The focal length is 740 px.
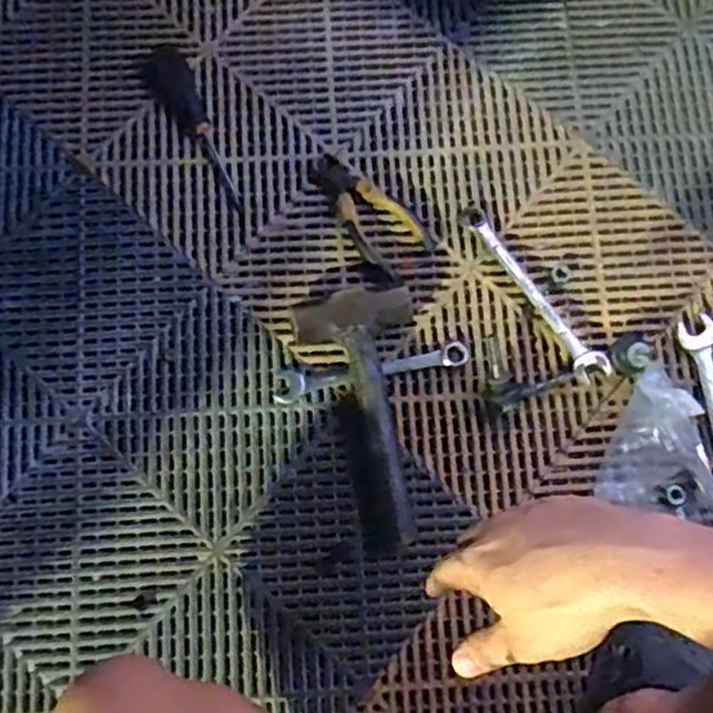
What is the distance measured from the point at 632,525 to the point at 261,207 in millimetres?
566

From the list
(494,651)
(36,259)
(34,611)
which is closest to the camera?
(494,651)

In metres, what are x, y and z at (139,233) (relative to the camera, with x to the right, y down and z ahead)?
(-0.239, -0.135, 0.816)

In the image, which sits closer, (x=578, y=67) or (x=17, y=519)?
(x=17, y=519)

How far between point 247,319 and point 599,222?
0.40m

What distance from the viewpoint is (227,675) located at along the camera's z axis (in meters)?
0.72

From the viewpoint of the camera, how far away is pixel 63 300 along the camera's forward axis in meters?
0.80

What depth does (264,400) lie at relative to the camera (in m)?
0.78

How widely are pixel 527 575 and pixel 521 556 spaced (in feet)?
0.04

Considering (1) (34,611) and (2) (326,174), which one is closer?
(1) (34,611)

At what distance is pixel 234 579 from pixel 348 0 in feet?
2.21

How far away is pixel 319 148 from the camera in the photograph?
0.84m

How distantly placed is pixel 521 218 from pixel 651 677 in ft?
1.56

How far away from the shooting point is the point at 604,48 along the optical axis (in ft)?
2.87

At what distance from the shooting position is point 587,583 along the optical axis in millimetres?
384

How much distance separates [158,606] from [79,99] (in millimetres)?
569

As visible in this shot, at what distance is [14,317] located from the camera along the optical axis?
790 millimetres

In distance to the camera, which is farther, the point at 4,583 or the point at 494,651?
the point at 4,583

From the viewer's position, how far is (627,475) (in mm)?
762

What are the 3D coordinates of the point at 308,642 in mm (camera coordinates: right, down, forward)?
(-47, 282, 728)

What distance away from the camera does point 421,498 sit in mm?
763

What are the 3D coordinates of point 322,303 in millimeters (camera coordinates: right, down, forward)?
(-35, -54, 756)

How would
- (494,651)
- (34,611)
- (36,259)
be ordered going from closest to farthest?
1. (494,651)
2. (34,611)
3. (36,259)
